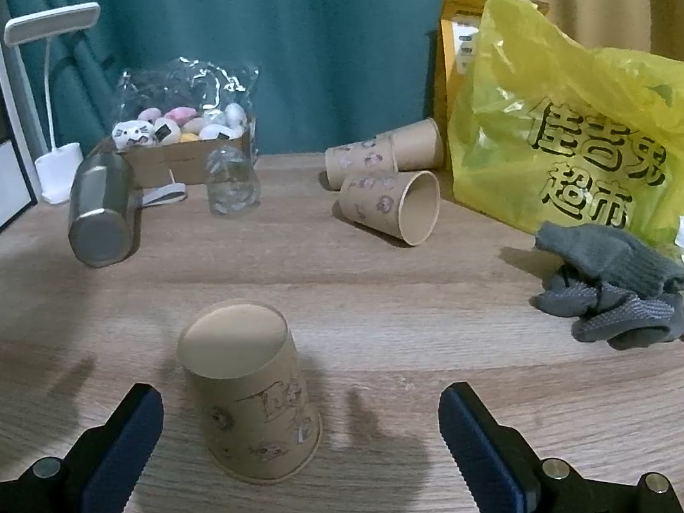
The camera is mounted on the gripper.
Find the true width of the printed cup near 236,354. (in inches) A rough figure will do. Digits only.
2
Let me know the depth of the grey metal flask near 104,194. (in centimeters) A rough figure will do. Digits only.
38
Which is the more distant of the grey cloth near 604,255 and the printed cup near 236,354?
grey cloth
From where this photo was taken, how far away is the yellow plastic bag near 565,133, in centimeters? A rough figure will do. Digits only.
33
